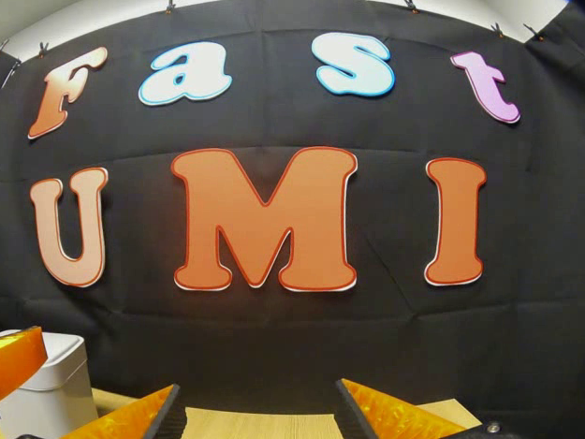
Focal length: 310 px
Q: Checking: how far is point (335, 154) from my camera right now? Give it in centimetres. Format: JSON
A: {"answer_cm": 60.6}
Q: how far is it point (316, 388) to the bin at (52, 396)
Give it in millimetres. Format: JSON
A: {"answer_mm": 564}
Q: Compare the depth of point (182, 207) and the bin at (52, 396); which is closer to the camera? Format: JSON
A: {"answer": "bin at (52, 396)"}
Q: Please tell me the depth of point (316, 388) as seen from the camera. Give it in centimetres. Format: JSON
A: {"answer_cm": 60.2}
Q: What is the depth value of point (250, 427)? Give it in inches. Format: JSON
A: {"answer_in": 21.5}
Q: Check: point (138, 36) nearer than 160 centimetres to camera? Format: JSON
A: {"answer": true}
